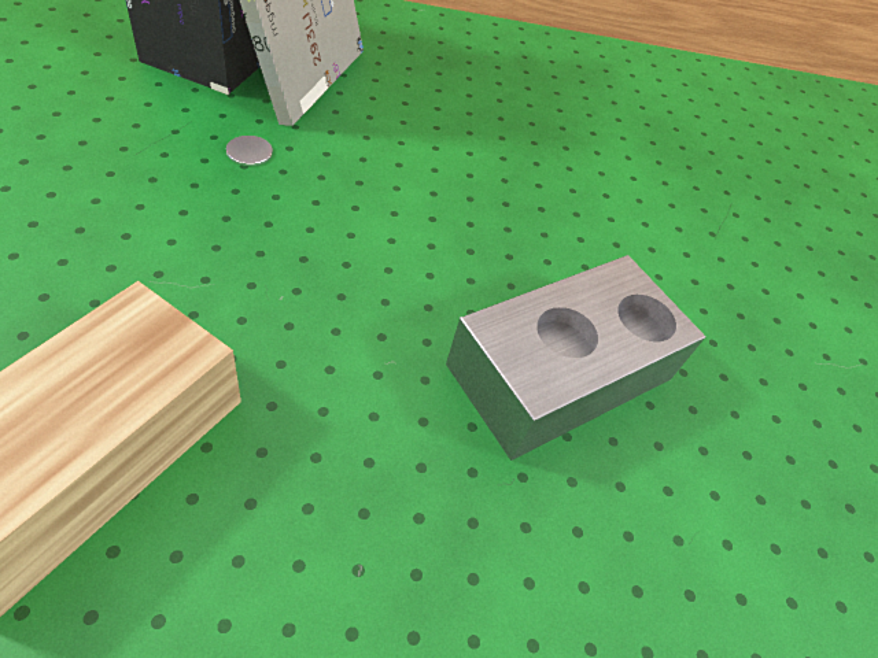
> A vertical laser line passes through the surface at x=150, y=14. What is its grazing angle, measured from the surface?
Roughly 0°.
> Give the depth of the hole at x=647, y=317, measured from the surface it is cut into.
Roughly 1.0 centimetres.
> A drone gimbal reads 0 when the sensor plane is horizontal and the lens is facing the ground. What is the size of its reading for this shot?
Roughly 39°.
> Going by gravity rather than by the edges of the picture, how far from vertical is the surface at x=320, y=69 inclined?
Roughly 17°.
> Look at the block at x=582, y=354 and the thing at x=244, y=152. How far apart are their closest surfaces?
Roughly 15.3 centimetres.
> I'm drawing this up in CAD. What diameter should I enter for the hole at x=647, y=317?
Roughly 2.5 centimetres.
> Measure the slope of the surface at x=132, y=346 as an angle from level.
Roughly 0°.
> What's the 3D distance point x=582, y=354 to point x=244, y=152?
Roughly 20.6 centimetres.
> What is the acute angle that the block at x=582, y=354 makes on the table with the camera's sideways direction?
Roughly 31°.
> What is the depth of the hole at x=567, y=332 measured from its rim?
Roughly 1.0 centimetres.
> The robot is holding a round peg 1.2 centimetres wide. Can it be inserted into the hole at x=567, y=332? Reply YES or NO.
YES.
